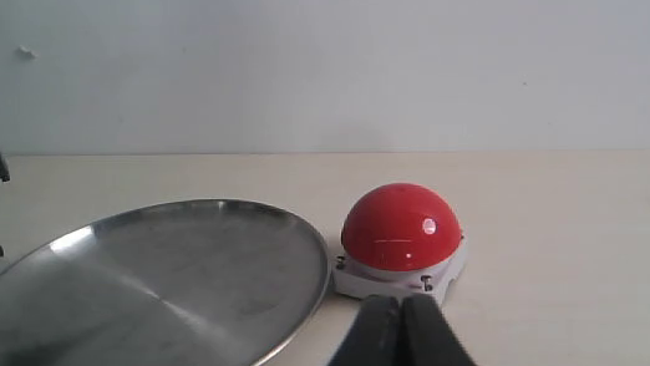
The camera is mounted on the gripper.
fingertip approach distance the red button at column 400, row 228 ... 31 centimeters.
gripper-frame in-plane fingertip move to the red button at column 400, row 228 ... 1 centimeter to the right and 12 centimeters down.
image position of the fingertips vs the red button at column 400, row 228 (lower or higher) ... Lower.
